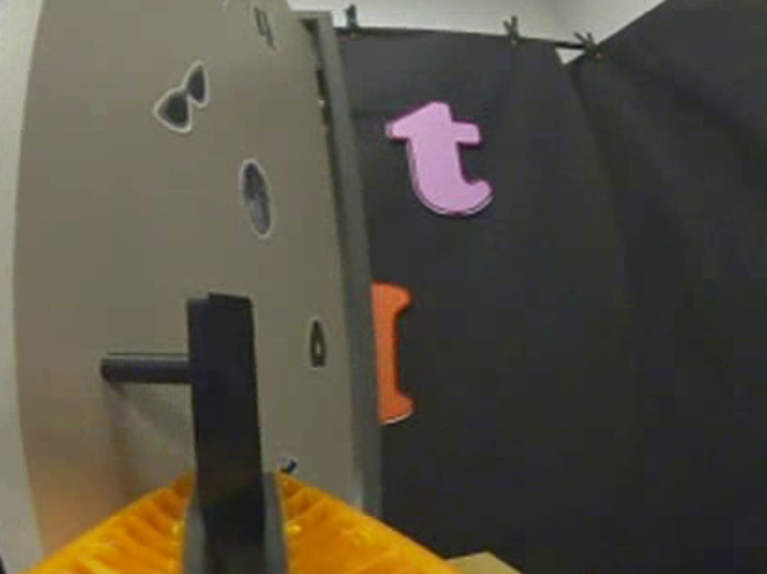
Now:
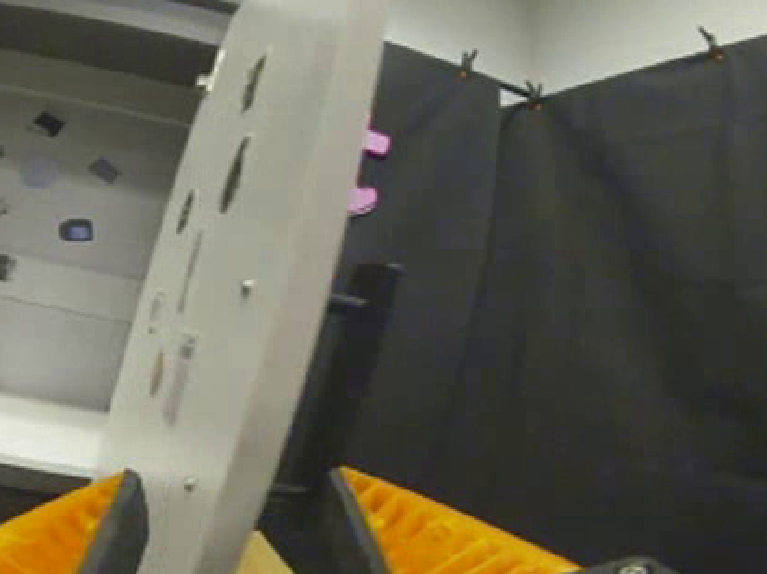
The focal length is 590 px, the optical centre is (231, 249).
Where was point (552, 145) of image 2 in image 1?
[633, 90]
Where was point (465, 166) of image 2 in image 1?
[559, 133]
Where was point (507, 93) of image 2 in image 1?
[564, 50]
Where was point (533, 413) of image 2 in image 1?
[719, 362]
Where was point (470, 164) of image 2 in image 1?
[563, 129]
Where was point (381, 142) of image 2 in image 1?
[470, 131]
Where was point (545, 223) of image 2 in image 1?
[664, 164]
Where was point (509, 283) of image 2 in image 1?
[651, 235]
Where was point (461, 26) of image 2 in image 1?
out of view
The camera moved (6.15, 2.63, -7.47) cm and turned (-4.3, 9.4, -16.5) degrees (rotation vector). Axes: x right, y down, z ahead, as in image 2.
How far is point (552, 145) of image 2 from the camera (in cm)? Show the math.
Match in image 1: (633, 90)
Lens distortion: too large to triangulate
Depth ≈ 118.2 cm
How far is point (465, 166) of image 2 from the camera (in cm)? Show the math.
Match in image 1: (559, 133)
Lens distortion: too large to triangulate
Depth ≈ 128.9 cm
